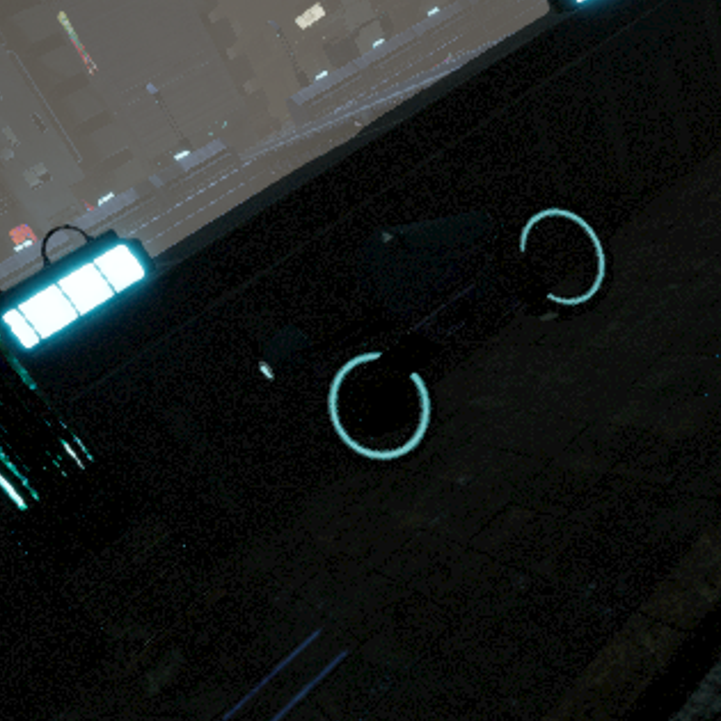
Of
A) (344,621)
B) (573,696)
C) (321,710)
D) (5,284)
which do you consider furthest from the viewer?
(5,284)

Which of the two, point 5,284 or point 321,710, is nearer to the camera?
point 321,710

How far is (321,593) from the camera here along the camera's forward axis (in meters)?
4.51

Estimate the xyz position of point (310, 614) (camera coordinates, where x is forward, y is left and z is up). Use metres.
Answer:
(4.38, 0.31, -1.58)

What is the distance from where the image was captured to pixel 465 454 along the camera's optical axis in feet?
17.0

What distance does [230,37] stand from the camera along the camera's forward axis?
63409 millimetres

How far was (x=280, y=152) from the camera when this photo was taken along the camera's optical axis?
4735 centimetres

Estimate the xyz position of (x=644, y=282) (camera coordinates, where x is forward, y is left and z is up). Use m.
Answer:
(6.29, -2.37, 0.62)

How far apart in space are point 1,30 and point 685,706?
207 feet

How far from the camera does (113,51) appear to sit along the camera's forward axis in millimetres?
55510

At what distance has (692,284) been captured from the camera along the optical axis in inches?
231

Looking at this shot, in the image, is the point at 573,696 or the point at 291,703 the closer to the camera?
the point at 573,696

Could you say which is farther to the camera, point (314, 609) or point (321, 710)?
point (314, 609)

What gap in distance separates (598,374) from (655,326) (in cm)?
64

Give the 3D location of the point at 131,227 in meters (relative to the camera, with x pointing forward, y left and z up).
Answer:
(46.69, 14.45, 8.09)

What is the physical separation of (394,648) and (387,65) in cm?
5665

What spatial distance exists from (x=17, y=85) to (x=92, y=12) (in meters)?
7.56

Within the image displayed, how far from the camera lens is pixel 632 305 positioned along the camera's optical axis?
19.7ft

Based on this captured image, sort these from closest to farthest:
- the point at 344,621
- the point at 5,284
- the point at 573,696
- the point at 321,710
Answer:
1. the point at 573,696
2. the point at 321,710
3. the point at 344,621
4. the point at 5,284

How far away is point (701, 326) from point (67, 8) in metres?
58.9

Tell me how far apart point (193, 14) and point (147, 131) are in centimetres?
978

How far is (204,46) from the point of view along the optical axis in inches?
2330

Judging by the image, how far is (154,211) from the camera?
4698 cm
